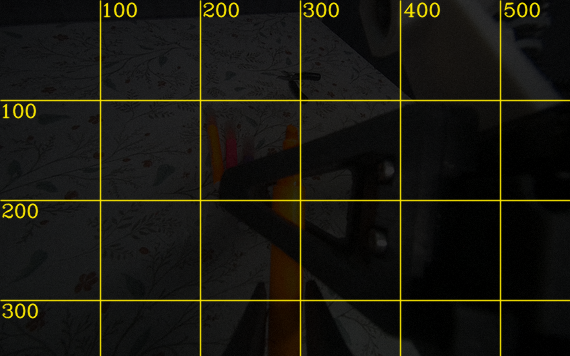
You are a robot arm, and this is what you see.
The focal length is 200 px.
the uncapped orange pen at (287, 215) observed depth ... 8.3 centimeters
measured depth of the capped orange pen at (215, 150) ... 27.2 centimeters
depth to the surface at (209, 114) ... 30.4 centimeters
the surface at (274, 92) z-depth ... 38.8 centimeters
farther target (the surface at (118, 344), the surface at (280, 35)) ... The surface at (280, 35)
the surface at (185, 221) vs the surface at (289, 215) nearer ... The surface at (289, 215)
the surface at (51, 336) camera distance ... 16.3 centimeters
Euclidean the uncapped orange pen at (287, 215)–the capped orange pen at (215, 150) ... 21.8 centimeters
